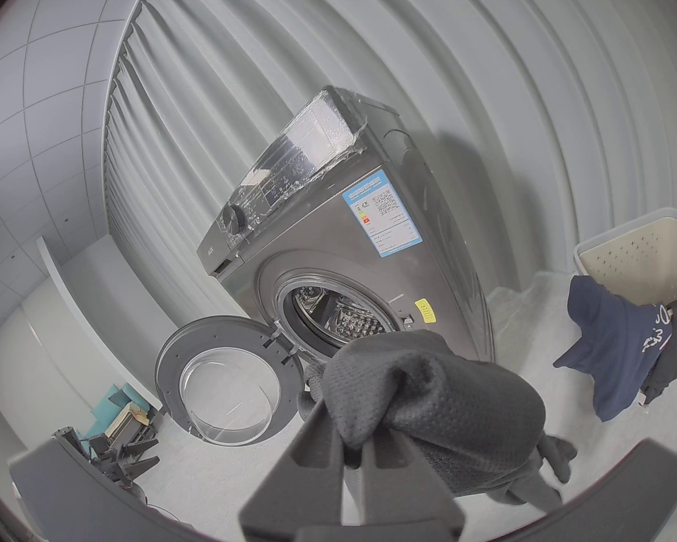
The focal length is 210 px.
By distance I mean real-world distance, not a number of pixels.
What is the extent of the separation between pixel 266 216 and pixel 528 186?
2.883 feet

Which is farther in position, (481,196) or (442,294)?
(481,196)

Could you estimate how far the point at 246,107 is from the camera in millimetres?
781

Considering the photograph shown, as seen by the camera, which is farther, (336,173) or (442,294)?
(442,294)

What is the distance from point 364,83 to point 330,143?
22.61 inches

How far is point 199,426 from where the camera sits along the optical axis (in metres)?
0.497

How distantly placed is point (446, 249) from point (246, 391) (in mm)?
658

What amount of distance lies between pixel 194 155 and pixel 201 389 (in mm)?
1221

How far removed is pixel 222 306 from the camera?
6.345 feet

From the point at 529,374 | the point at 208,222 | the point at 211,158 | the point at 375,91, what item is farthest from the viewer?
the point at 208,222

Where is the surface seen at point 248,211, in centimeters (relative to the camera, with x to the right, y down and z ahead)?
(-17.1, -11.2, 38.3)

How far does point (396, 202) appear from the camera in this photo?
267 millimetres

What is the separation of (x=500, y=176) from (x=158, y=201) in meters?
2.265

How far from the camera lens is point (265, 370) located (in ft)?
1.935

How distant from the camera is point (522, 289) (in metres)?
0.736

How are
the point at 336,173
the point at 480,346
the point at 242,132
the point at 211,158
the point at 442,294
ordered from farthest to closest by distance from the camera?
the point at 211,158 → the point at 242,132 → the point at 480,346 → the point at 442,294 → the point at 336,173

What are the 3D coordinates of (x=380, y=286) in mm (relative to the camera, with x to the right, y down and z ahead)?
(73, 27, 369)

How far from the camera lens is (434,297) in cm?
32.4

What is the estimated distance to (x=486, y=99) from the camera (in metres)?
0.506

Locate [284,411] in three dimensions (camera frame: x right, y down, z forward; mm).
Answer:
(-181, 460, 619)

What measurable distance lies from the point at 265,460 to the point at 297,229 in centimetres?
111.2

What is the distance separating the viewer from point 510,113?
1.560 feet

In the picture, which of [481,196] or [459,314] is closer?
[459,314]
